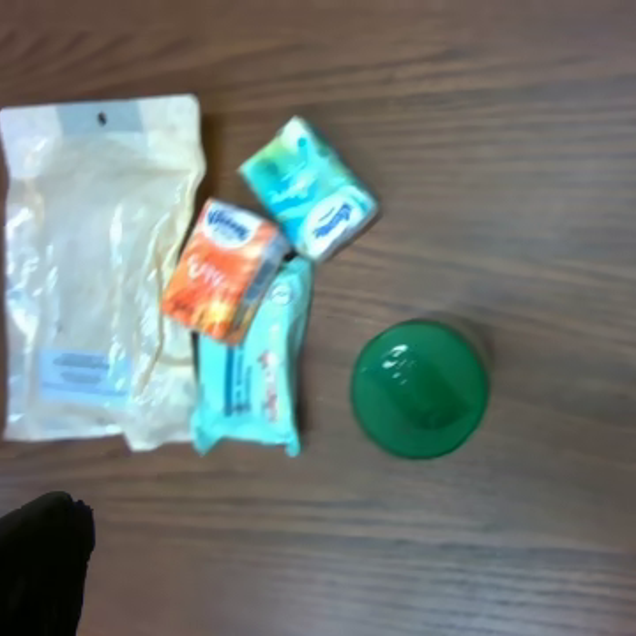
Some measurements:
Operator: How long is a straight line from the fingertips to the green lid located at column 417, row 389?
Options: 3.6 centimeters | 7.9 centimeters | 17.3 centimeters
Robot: 17.3 centimeters
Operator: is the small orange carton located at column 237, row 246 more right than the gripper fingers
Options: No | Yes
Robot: No
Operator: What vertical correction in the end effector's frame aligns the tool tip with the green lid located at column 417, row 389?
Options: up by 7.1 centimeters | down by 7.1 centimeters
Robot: down by 7.1 centimeters
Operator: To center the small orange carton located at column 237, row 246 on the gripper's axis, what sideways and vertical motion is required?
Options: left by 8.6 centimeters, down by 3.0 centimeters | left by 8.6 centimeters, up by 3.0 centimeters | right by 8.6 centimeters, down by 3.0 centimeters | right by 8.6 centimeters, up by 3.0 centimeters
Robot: left by 8.6 centimeters, down by 3.0 centimeters
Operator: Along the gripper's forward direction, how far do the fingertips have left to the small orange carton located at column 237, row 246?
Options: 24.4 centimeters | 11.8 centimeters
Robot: 24.4 centimeters
